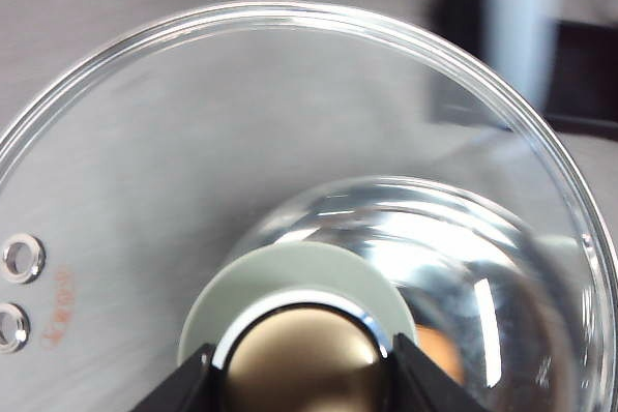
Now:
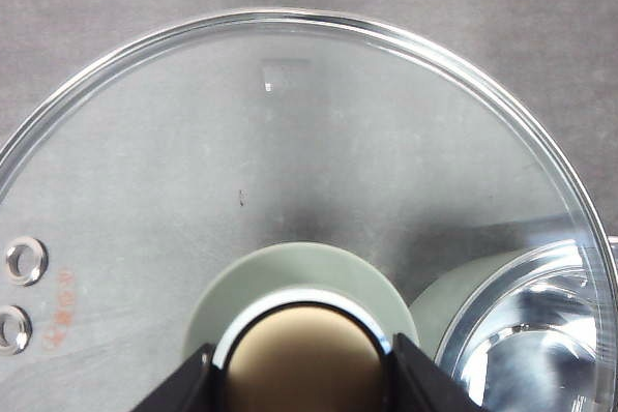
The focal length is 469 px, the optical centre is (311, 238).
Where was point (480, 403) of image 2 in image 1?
hidden
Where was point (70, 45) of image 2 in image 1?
out of view
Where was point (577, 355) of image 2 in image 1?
hidden
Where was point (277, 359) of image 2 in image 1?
moved
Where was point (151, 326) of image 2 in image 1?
out of view
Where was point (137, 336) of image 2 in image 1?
out of view
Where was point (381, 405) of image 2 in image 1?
on the gripper
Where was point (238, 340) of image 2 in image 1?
moved
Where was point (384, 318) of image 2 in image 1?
moved
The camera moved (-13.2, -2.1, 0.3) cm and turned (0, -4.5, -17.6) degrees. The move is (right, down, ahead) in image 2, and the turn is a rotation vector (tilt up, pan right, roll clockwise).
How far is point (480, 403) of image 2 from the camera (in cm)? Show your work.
Match in image 1: hidden, so can't triangulate
Estimated depth ~ 33.3 cm
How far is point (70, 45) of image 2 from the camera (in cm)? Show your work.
Match in image 1: out of view, so can't triangulate
Estimated depth ~ 45.6 cm
